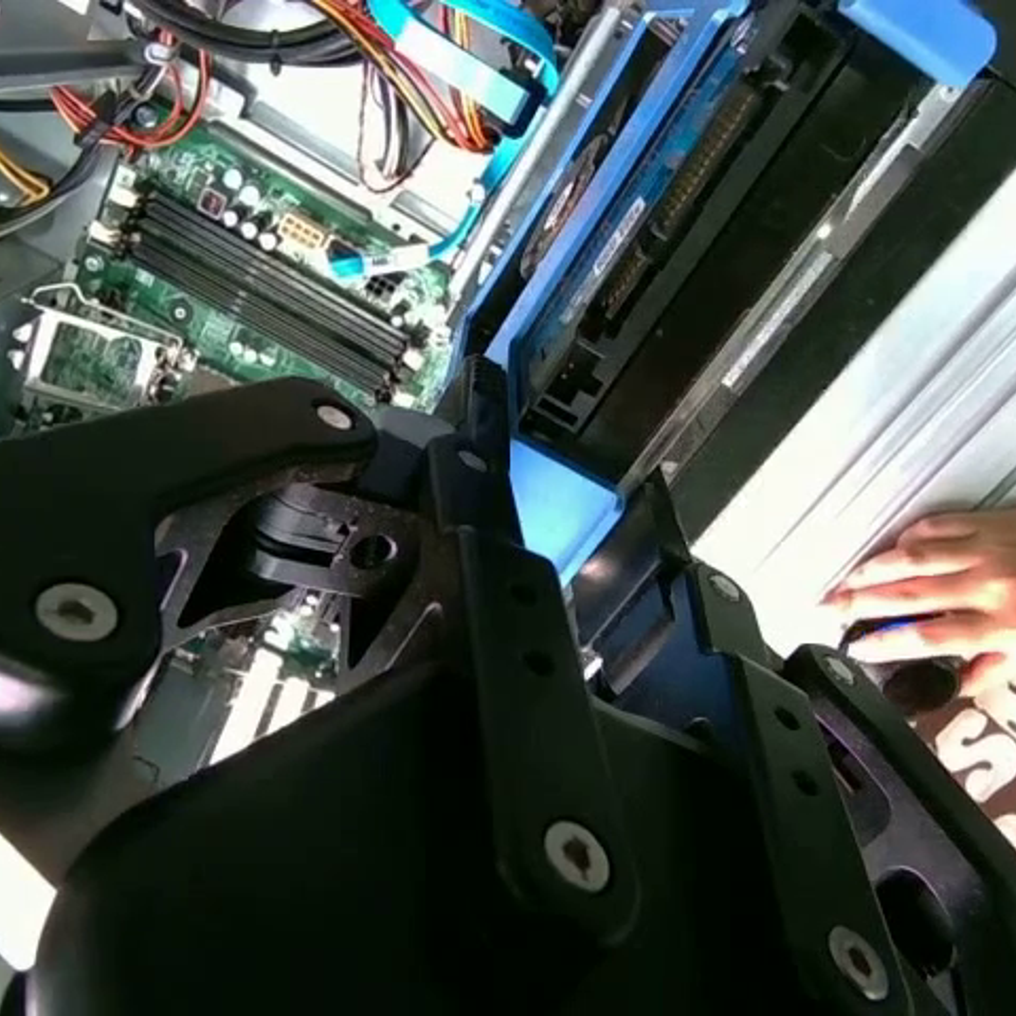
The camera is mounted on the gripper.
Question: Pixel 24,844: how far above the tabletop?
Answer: It's 35.6 centimetres up.

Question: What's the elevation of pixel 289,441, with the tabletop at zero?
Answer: It's 30.4 centimetres up.

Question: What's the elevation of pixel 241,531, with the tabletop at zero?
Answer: It's 30.7 centimetres up.

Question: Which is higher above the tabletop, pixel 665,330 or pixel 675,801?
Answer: Pixel 675,801 is higher.

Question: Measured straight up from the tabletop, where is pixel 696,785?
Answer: Its height is 33.3 centimetres.

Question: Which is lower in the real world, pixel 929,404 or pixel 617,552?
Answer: It's pixel 929,404.

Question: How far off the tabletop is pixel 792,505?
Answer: Its height is 0.0 centimetres.

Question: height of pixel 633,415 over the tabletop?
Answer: It's 26.1 centimetres up.

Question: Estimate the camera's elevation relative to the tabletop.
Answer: The camera is at 39.5 centimetres.

